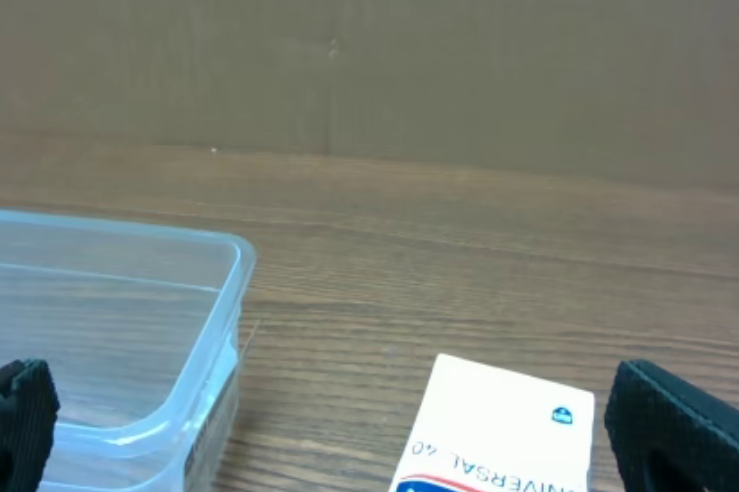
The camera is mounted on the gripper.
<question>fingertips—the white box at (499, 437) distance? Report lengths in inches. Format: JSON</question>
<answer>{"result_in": 8.1}</answer>
